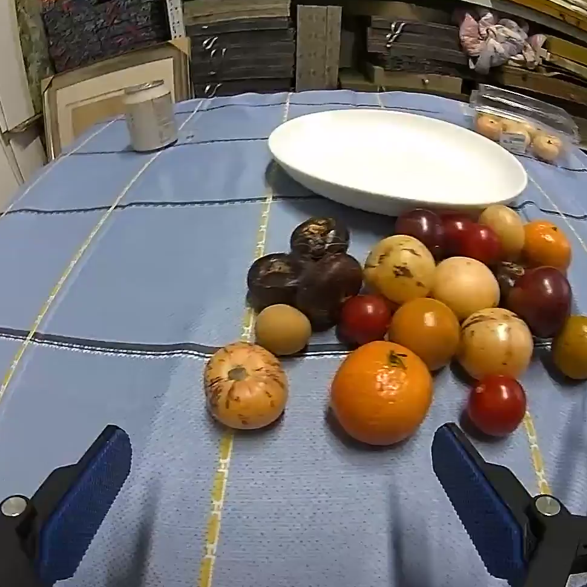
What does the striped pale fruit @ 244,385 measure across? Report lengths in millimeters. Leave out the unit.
37

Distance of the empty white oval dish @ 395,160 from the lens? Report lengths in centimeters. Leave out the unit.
36.5

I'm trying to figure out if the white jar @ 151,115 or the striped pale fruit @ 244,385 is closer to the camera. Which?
striped pale fruit

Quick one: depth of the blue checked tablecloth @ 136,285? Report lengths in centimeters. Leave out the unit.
25.1

